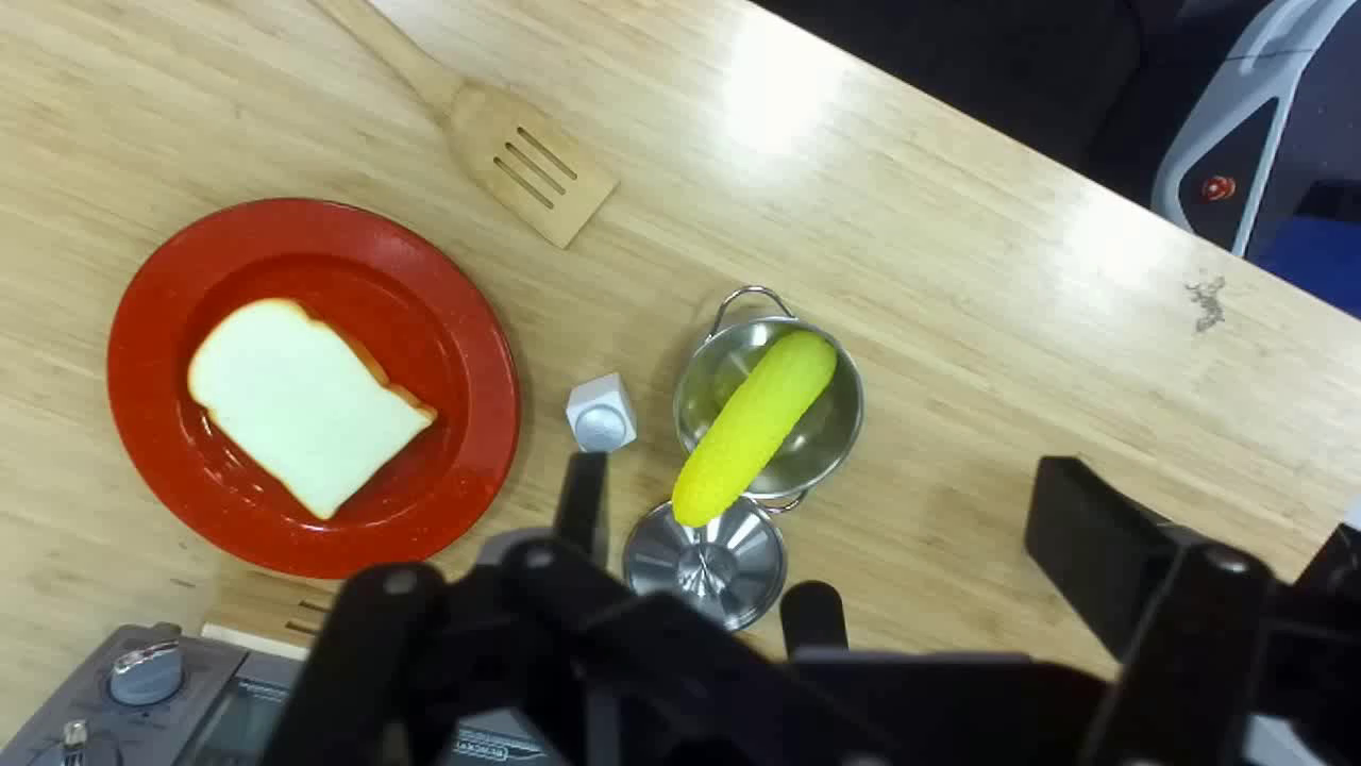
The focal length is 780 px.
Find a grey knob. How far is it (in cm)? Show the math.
Pixel: (149, 668)
Edge pixels: (138, 648), (156, 702)
Apparent span = √((156 − 138)² + (702 − 648)²) = 57 px
True span ≈ 3.2 cm
Distance = focal length × true span / apparent span = 780 × 3.2 / 57 = 43.8 cm
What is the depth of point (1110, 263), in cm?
52.1
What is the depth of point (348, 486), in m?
0.516
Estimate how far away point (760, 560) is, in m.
0.569
